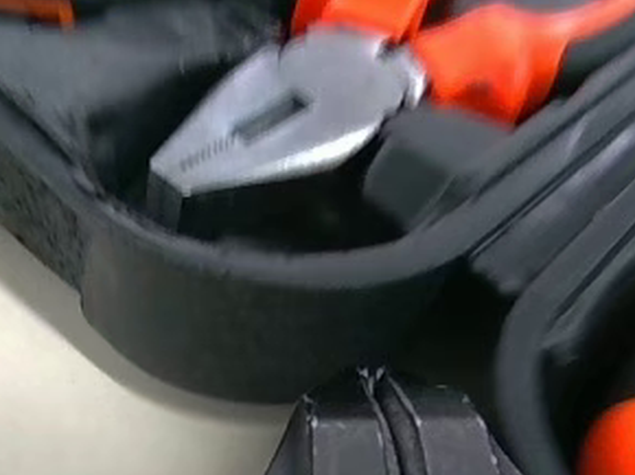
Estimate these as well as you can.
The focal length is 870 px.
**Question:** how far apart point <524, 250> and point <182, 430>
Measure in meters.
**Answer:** Approx. 0.045 meters.

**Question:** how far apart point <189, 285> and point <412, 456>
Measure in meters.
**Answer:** Approx. 0.031 meters.

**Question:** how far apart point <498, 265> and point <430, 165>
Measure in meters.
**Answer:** Approx. 0.022 meters.

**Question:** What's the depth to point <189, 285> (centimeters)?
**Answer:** Approx. 9.2 centimeters.

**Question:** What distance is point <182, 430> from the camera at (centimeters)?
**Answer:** Approx. 10.1 centimeters.

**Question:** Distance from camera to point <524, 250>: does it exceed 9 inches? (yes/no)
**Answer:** No.

